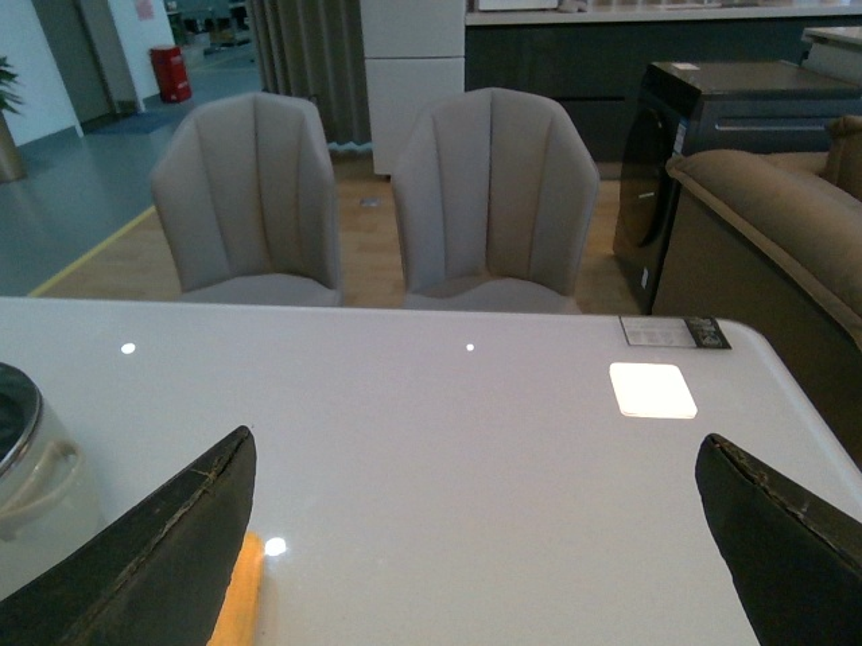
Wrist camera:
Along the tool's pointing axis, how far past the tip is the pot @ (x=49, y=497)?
~7.4 inches.
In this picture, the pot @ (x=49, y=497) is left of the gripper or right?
Left.
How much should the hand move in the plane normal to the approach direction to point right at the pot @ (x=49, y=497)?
Left 11.0 inches and down 8.7 inches.
